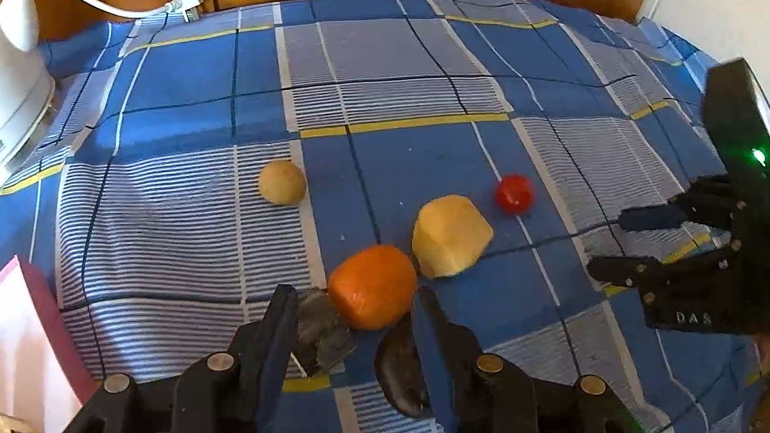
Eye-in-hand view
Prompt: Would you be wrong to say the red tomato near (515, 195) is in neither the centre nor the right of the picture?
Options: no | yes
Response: yes

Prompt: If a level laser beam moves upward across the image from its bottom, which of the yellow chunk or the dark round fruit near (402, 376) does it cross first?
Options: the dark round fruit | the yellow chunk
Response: the dark round fruit

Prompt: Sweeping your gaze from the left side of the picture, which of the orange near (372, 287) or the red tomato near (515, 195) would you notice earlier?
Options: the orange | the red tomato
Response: the orange

